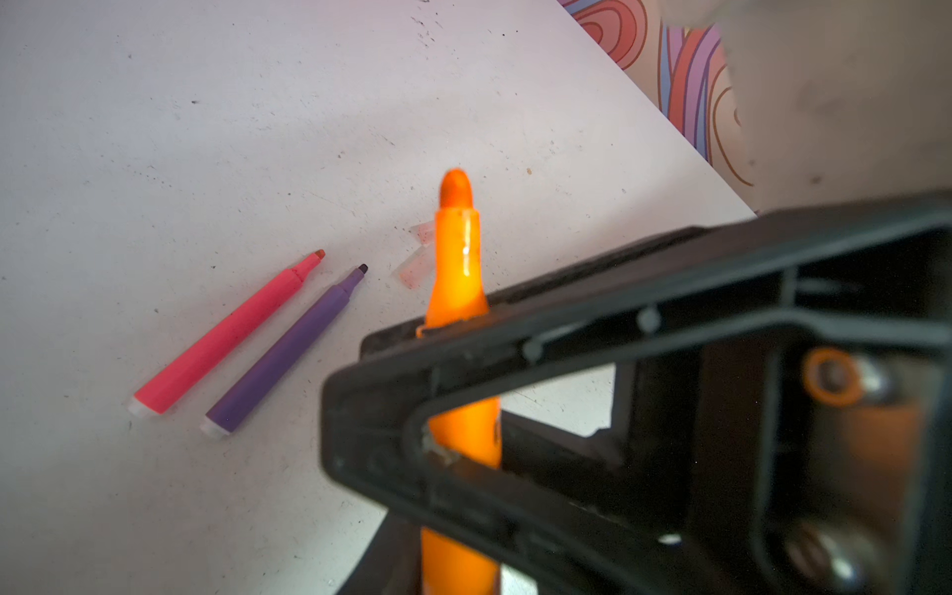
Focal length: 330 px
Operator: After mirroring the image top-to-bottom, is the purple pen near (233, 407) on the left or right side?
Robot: left
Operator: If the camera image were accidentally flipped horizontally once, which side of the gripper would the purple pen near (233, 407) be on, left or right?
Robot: right
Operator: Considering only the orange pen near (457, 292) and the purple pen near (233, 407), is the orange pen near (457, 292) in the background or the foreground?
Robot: the foreground
